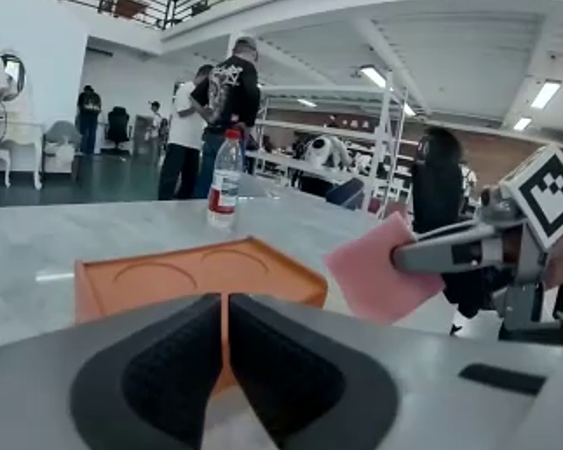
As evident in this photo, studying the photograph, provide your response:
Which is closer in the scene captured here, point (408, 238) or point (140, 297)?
point (140, 297)

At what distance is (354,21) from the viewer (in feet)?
8.296

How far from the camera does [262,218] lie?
2.498 ft

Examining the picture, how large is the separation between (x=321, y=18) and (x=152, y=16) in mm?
3867

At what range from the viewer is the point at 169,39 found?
391.3 cm

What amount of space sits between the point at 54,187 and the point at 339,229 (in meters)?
3.183

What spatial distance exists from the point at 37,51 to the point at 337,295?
149.03 inches

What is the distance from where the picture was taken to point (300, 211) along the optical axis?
0.932 m

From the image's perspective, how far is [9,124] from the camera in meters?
1.697

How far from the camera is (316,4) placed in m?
2.245

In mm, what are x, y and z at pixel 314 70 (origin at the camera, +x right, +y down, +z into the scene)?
(819, -3196, 5022)

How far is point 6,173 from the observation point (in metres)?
1.842

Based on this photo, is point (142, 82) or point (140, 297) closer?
point (140, 297)

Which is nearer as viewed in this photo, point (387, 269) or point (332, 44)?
point (387, 269)

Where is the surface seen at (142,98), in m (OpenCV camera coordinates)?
(-3.106, -2.818, 4.921)

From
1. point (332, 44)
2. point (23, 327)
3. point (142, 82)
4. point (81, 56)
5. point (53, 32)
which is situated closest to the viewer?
point (23, 327)

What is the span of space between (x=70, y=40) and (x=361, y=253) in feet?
12.691

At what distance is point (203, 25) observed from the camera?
10.755 ft

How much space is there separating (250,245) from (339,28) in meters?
4.020

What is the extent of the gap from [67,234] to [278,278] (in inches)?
15.04

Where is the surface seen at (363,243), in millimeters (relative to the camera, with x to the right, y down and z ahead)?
(90, 21, 298)

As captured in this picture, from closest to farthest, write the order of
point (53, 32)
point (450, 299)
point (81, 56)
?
1. point (450, 299)
2. point (53, 32)
3. point (81, 56)

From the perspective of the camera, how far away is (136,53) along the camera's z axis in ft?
14.266
